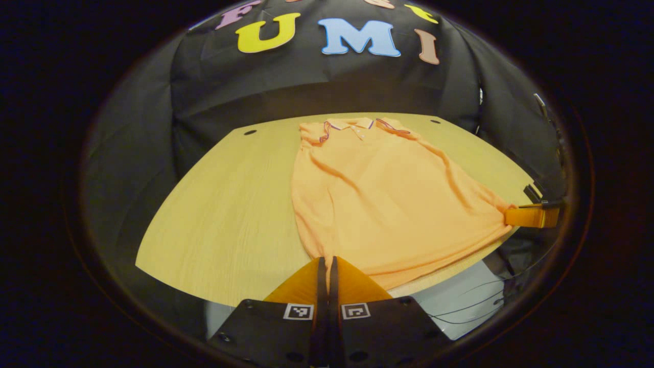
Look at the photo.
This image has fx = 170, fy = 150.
depth at point (425,136) (inches) = 18.0
depth reading for the orange shirt near (388,204) (inches) = 9.0
line length the orange shirt near (388,204) to the desk near (225,214) (inches) = 10.5
farther one between point (349,242) and the desk near (225,214) = desk near (225,214)
farther from viewpoint point (391,156) vs point (298,305) = point (391,156)
farther from camera (point (259,225) vs point (219,266)) = point (259,225)
true distance point (460,222) to point (259,225) (inches) = 11.9
depth of point (460,222) (inches) = 7.1
